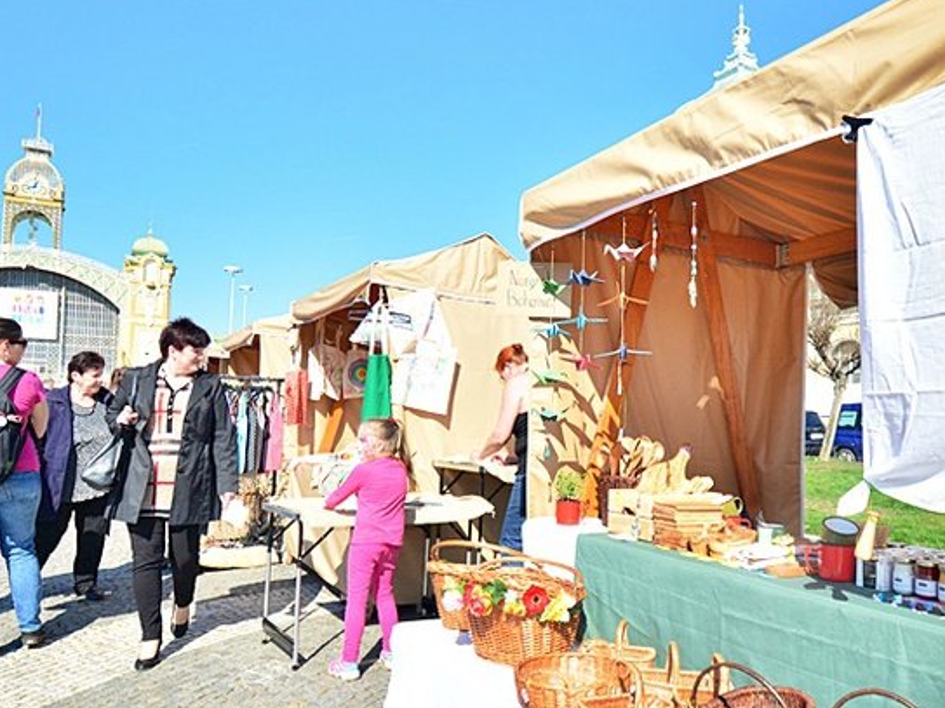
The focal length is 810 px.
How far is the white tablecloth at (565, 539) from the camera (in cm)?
378.3
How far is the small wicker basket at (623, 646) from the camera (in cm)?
279.9
